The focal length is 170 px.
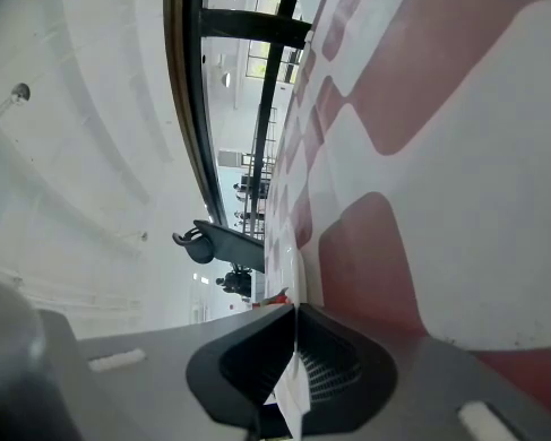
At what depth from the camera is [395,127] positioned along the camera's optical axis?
6.1 cm

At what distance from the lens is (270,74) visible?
1.159ft

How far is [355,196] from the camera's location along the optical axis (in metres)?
0.094

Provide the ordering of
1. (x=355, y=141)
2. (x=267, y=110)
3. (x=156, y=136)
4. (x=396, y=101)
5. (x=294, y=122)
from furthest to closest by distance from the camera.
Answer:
(x=156, y=136), (x=267, y=110), (x=294, y=122), (x=355, y=141), (x=396, y=101)

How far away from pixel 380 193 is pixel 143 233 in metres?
4.658

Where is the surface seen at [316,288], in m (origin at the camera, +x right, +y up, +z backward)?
(0.036, -0.062, -0.144)

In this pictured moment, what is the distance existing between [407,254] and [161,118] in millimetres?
5471

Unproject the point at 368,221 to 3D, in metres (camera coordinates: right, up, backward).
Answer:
(0.048, 0.000, -0.081)

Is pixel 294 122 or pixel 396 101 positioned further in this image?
pixel 294 122

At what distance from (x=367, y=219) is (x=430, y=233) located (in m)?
0.038

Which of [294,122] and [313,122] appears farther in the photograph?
[294,122]

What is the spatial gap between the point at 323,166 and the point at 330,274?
0.093 metres

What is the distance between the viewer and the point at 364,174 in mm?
85

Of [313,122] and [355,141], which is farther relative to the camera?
[313,122]

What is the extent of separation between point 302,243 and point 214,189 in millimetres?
677

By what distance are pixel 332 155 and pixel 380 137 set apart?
0.190 feet

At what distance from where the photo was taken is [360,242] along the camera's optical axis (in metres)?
0.087

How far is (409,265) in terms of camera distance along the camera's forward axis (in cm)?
5.3

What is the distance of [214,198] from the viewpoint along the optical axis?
32.44 inches

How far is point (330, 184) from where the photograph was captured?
0.423 feet

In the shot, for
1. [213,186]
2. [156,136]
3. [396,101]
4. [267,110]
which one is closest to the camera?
[396,101]

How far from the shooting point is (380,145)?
2.83 inches

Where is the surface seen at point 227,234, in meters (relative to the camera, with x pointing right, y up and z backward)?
(-0.223, -0.065, -0.801)
